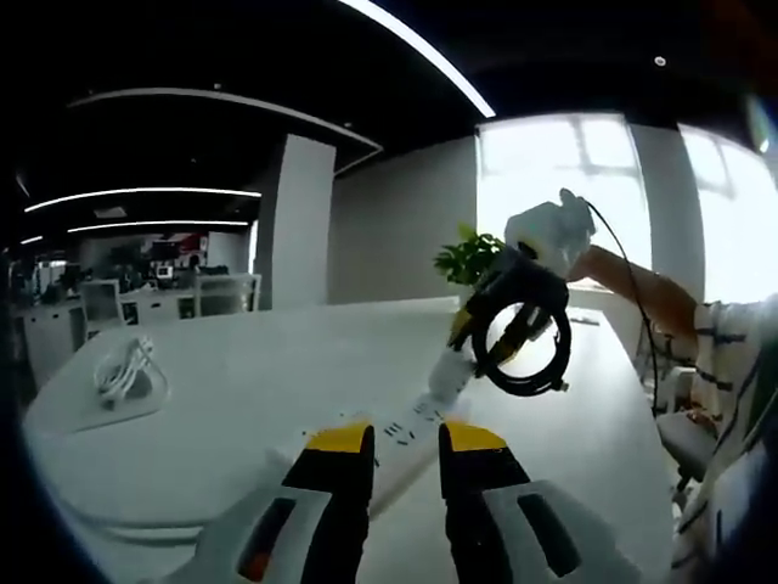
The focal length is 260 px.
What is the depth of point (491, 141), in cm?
216.3
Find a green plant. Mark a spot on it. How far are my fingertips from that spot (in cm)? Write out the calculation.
Where the fingertips would meet: at (394, 401), depth ≈ 12.4 cm
Green plant: at (466, 260), depth ≈ 98.7 cm
Forward = object depth − fingertip depth = 98.7 − 12.4 = 86.3 cm
Right of the fingertips ≈ 26.7 cm
Down from the fingertips ≈ -21.5 cm
Total distance = √(forward² + right² + down²) = √(86.3² + 26.7² + (-21.5)²) = 92.9 cm
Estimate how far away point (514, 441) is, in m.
0.211
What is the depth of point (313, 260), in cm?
281.6
